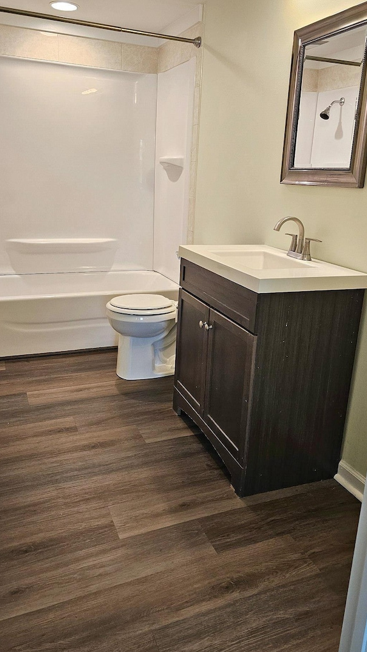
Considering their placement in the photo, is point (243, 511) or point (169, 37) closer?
point (243, 511)

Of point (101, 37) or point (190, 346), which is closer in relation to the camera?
point (190, 346)

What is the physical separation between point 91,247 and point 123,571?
304cm

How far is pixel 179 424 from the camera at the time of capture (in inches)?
104

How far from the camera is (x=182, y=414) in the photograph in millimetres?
2728

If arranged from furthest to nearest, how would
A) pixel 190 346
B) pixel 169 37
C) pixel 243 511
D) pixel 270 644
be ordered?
pixel 169 37 > pixel 190 346 > pixel 243 511 > pixel 270 644

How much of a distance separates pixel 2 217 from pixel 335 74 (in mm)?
2797

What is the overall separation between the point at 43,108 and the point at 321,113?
2511 mm

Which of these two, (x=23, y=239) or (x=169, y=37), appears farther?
(x=23, y=239)

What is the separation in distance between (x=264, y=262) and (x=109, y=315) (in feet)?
3.47

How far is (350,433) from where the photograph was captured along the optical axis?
2.12 metres

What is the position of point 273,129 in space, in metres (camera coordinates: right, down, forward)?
(0.45, -0.99, 2.51)

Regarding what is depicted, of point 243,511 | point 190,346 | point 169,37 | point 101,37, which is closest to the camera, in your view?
point 243,511

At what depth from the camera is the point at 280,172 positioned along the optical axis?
2.47 metres

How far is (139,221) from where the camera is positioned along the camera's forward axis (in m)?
4.38

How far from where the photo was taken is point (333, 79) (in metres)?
2.05

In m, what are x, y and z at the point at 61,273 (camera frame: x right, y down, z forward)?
(-1.02, -0.44, 4.21)

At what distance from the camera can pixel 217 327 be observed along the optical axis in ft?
7.17

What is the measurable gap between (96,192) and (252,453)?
114 inches

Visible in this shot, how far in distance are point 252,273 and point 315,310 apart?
29 cm

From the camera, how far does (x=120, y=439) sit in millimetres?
2458

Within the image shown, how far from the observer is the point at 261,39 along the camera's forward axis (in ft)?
8.37

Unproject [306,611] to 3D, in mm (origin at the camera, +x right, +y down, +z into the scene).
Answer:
(370, 857, 1536)
